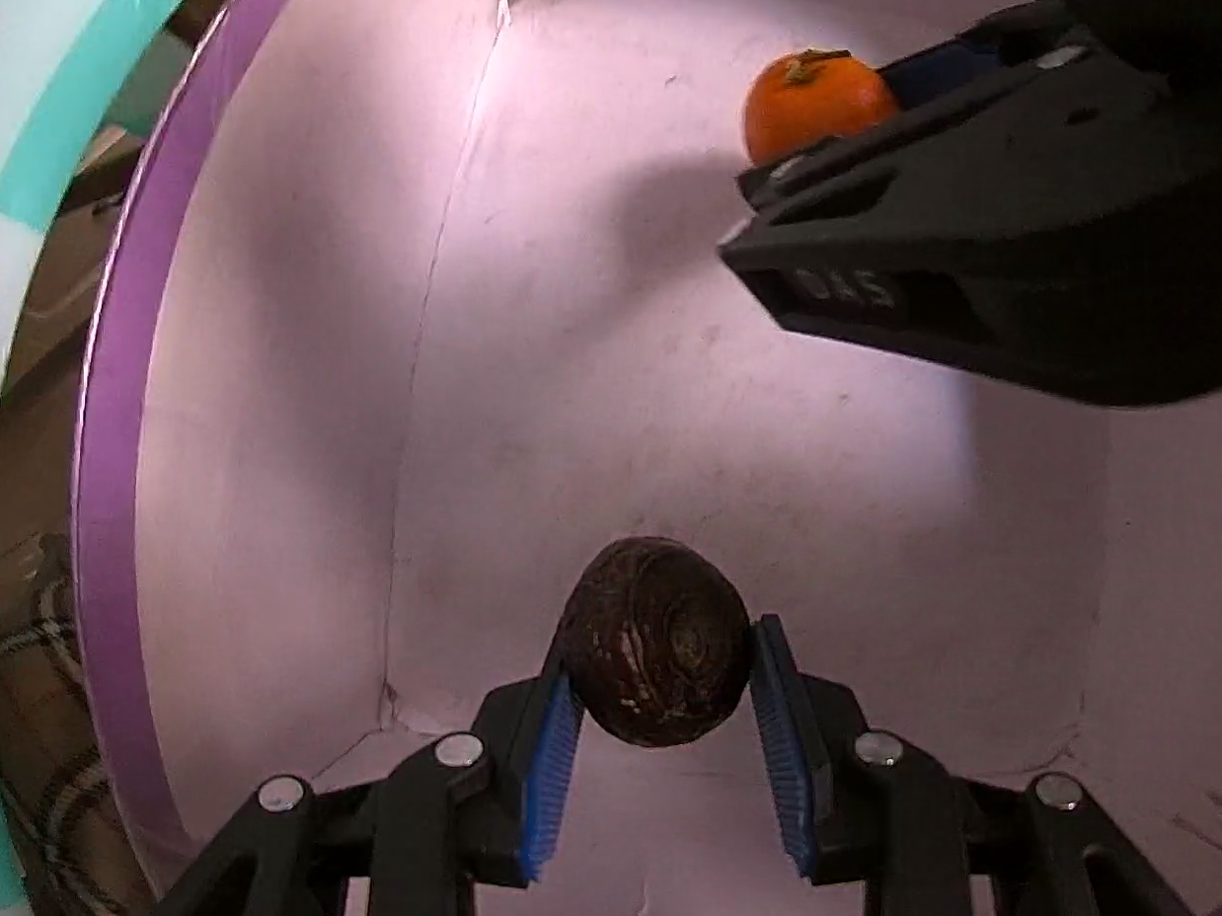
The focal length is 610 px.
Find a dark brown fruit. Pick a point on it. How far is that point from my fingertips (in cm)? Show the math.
Where the fingertips would meet: pixel (671, 650), depth ≈ 13.1 cm
Dark brown fruit: pixel (654, 632), depth ≈ 10.0 cm
Ahead = object depth - fingertip depth = 10.0 - 13.1 = -3.1 cm
Right of the fingertips ≈ -0.3 cm
Down from the fingertips ≈ -1.1 cm
Total distance = √(ahead² + right² + down²) = √((-3.1)² + (-0.3)² + (-1.1)²) = 3.3 cm
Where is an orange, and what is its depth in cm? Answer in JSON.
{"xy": [808, 98], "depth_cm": 11.7}
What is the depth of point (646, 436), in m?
0.17
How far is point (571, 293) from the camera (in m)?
0.17
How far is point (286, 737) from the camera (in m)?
0.12
